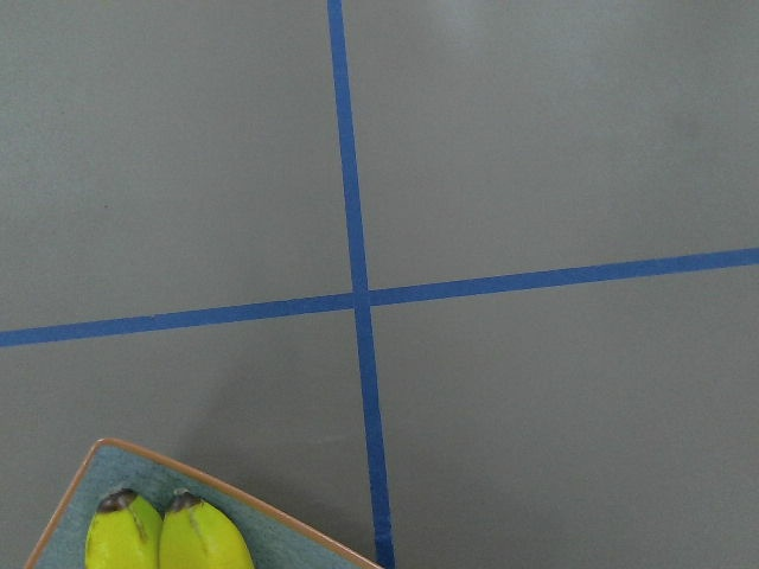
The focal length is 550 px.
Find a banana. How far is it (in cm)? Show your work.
Location: (125, 524)
Edge pixels: (88, 526), (159, 534)
Span in the image = sqrt((159 - 88)^2 + (534 - 526)^2) = 71 px
Real span ≈ 3.1 cm
Depth = focal length * real span / span in the image = 550 * 3.1 / 71 = 24.0 cm
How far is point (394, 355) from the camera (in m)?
0.34
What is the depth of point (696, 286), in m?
0.33
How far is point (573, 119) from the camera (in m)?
0.36
